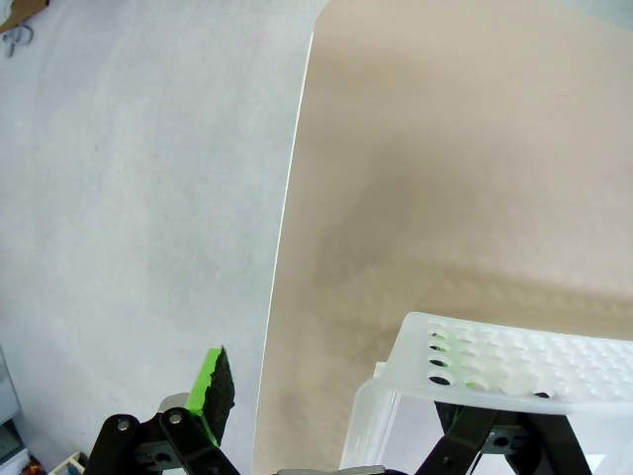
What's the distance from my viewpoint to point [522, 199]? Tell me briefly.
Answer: From where the picture was taken, point [522, 199] is about 13.5 cm away.
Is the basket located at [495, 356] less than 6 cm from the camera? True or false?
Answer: False
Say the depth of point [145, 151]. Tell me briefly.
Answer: Point [145, 151] sits 124.6 cm from the camera.
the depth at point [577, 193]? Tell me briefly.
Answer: Point [577, 193] is at a depth of 12.5 cm.
